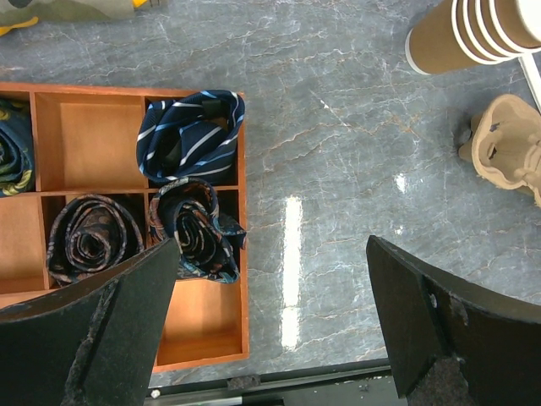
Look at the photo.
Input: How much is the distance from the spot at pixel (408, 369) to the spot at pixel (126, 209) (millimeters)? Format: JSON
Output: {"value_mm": 240}
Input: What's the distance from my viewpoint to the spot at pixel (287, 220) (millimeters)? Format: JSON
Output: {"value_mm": 380}
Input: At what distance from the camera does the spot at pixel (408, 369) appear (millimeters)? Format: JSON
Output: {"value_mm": 105}
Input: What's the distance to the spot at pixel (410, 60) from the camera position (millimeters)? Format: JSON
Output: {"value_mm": 396}
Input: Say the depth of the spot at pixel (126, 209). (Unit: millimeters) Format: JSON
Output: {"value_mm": 272}
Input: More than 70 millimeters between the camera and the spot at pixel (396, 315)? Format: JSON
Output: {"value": true}
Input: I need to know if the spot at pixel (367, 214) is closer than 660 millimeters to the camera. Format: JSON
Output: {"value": true}
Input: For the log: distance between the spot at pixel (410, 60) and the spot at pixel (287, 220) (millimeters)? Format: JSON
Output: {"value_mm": 243}
